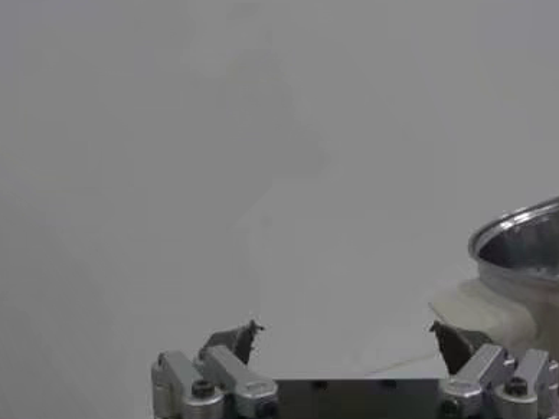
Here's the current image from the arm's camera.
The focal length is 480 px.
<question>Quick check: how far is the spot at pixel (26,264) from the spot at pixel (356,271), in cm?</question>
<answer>Roughly 44.9 cm in a straight line.</answer>
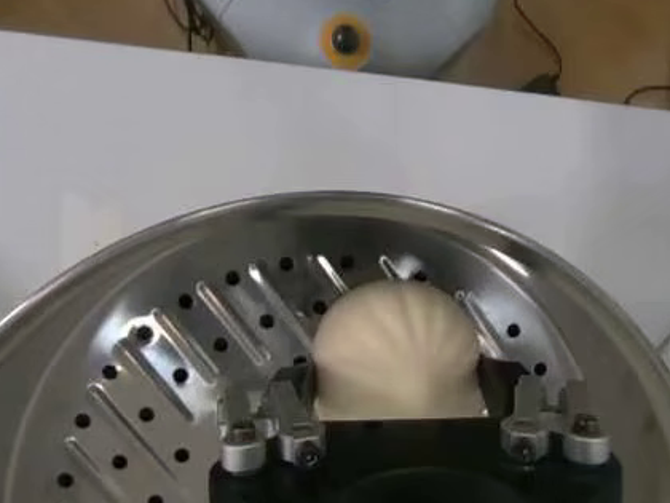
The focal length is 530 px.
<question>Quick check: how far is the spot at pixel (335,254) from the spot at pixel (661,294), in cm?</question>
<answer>Roughly 32.5 cm in a straight line.</answer>
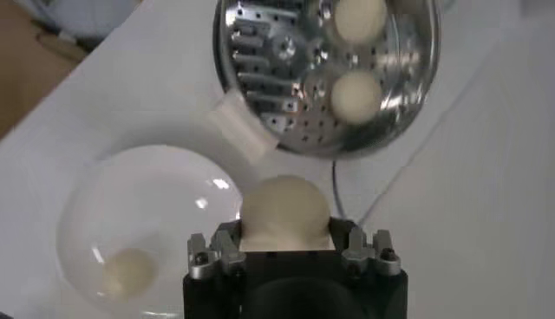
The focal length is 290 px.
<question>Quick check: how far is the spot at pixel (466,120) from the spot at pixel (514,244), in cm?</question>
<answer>Roughly 39.6 cm in a straight line.</answer>
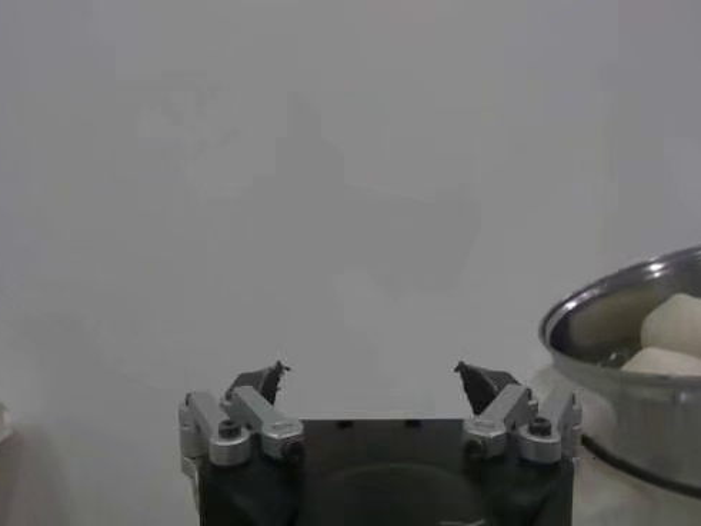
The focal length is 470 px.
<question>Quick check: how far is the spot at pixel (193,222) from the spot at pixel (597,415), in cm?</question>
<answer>Roughly 53.7 cm in a straight line.</answer>
